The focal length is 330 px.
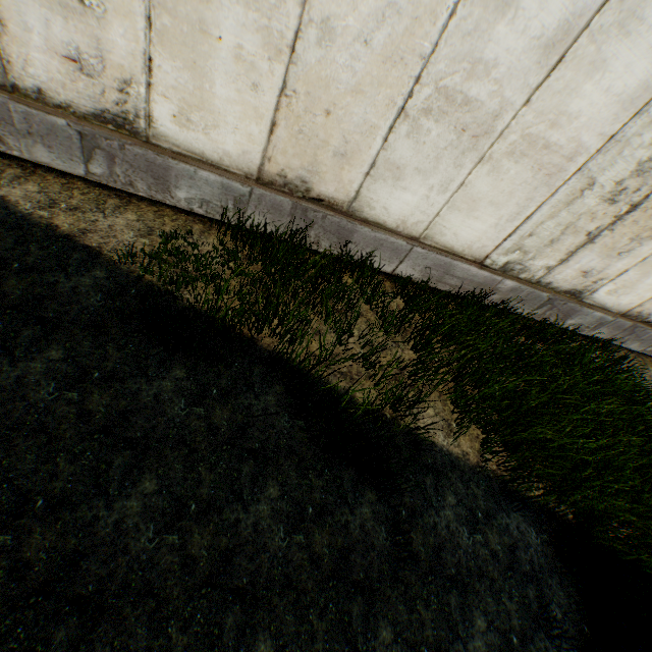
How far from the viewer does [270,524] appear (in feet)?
9.00

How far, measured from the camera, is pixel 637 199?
4.43 metres

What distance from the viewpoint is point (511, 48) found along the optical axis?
3088 mm

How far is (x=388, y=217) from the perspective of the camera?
14.8ft

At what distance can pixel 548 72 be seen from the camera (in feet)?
10.7

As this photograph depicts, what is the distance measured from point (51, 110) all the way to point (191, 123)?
1.38m

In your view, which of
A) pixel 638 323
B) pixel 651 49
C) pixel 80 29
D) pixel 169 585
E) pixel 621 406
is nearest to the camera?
pixel 169 585

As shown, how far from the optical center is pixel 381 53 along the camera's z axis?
121 inches

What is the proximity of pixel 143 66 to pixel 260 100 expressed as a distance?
1102 millimetres

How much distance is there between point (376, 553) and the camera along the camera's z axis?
9.66ft

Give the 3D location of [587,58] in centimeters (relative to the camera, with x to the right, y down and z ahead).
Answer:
(254, -260, 317)

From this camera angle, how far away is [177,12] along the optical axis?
281 cm

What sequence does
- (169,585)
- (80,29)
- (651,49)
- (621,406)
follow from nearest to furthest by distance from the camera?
1. (169,585)
2. (80,29)
3. (651,49)
4. (621,406)

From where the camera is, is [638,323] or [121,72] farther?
[638,323]

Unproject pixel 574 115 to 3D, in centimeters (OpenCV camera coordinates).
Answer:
(272, -231, 357)

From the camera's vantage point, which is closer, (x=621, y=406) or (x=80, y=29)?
(x=80, y=29)

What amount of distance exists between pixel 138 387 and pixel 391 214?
3.67m

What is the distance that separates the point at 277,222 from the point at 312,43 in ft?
6.44

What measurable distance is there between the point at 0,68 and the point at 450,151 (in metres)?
4.61

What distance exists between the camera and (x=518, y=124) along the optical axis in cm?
362

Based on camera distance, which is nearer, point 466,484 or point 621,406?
point 466,484

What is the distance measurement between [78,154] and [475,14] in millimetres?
4260

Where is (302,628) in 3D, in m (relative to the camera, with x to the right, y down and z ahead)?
(-0.18, 2.26, 2.44)
